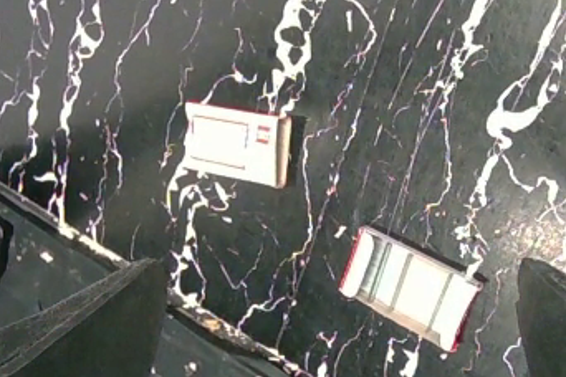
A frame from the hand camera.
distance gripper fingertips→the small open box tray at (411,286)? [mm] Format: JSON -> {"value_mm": 200}
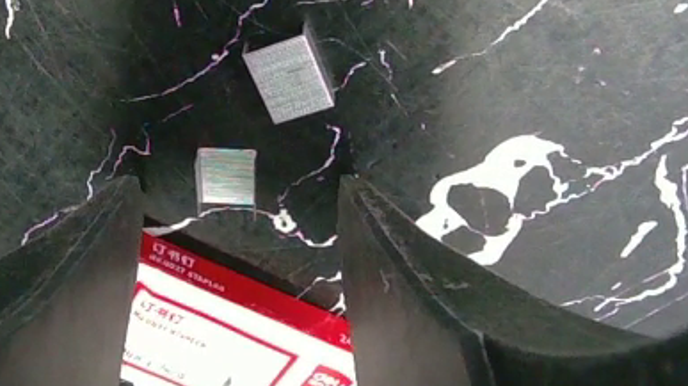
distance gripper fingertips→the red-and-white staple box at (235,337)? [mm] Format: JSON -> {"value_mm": 38}
